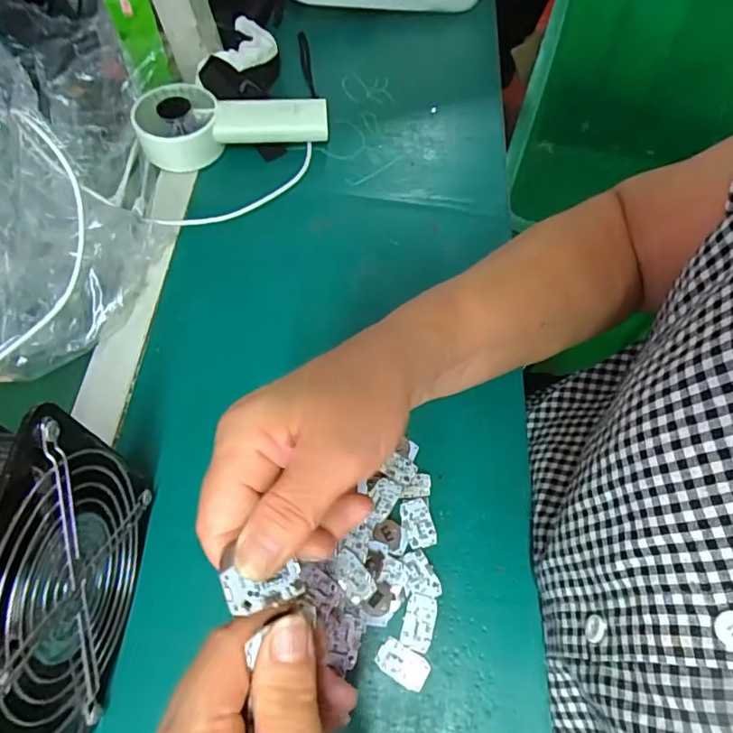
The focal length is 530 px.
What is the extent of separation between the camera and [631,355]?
36.2cm

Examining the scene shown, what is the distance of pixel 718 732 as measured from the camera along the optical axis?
18.5 cm

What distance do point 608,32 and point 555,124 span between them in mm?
163

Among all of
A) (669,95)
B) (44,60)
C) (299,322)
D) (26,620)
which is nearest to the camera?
(26,620)

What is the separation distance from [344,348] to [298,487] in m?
0.066

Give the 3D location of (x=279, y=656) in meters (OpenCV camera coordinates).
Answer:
(-0.030, 0.101, 0.184)

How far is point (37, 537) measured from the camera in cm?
24.5

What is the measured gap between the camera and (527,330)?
0.286 meters

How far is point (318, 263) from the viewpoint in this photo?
460 mm

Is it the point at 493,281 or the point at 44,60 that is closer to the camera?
the point at 493,281

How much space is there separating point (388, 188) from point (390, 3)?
0.829 feet

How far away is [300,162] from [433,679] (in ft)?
1.479

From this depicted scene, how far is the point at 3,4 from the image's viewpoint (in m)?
0.572

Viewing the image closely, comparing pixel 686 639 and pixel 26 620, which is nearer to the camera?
pixel 686 639

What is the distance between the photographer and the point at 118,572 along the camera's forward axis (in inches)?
12.20

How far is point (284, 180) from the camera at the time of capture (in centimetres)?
51.7

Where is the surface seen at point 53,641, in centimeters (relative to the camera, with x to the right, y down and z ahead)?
(-15.4, 13.5, 25.8)

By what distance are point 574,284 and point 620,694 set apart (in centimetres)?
19.7

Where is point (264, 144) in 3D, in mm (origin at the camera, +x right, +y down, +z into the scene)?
(-100, -216, 512)

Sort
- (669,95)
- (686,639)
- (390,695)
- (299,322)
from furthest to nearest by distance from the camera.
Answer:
(669,95) → (299,322) → (390,695) → (686,639)

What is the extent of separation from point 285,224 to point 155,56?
0.208 metres

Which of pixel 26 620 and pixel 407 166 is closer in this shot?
pixel 26 620

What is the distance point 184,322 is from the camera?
43.6cm
